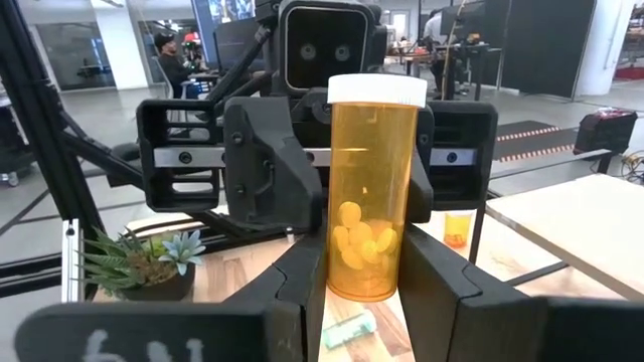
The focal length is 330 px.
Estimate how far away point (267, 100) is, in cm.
14.5
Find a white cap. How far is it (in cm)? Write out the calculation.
Pixel: (369, 86)
Opposite edges: (328, 87), (425, 91)
Span in the image = sqrt((425 - 328)**2 + (91 - 87)**2) = 97 px
True span ~ 2.6 cm
Depth = focal length * true span / span in the image = 330 * 2.6 / 97 = 8.8 cm
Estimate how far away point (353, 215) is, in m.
0.090
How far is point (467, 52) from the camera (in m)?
4.423
